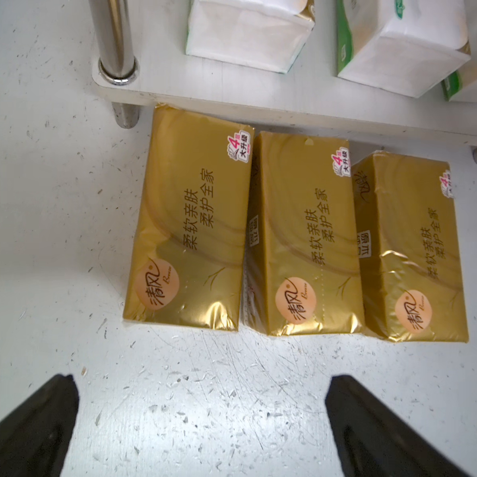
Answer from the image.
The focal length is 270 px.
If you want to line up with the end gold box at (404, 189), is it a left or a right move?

The end gold box at (404, 189)? right.

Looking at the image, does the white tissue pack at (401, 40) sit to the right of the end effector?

yes

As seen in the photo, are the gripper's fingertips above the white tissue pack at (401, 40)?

No.

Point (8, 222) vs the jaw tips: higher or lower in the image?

Point (8, 222) is higher in the image.

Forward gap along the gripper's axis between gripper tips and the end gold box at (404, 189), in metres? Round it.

Still 0.16 metres.

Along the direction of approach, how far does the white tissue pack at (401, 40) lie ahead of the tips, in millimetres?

186 millimetres in the pointing direction.

